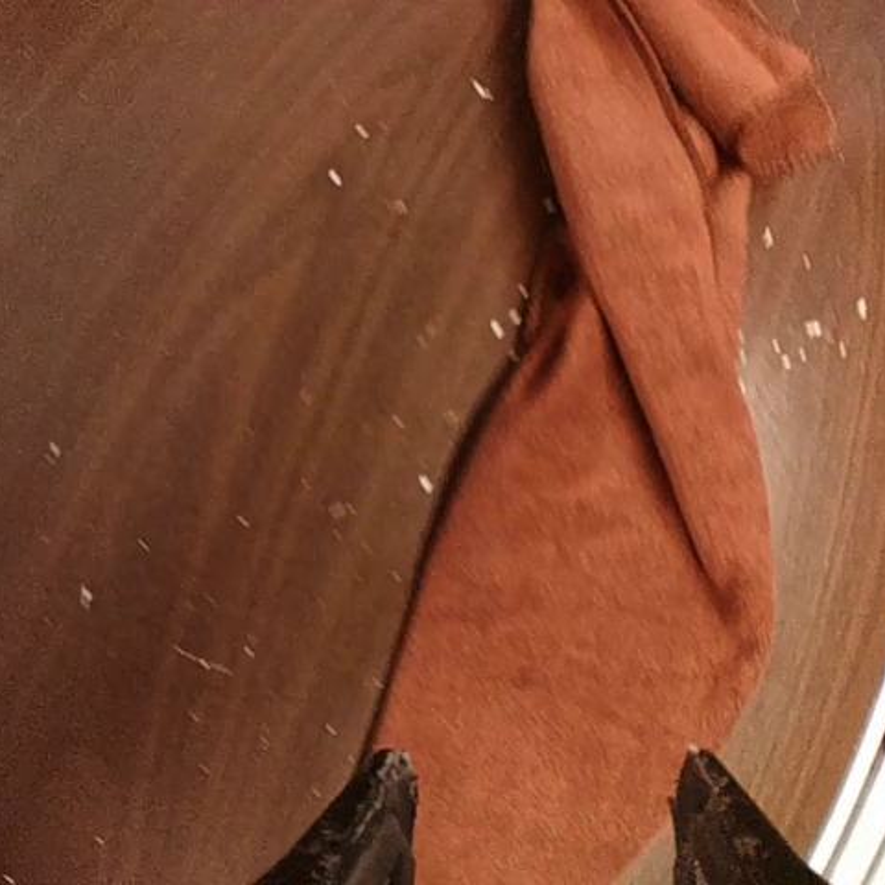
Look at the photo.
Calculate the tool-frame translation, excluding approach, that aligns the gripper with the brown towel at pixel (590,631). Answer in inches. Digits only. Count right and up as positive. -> (0.6, -1.4)
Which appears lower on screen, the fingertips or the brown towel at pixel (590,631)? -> the fingertips
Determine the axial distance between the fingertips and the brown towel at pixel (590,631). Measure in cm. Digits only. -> 8.3
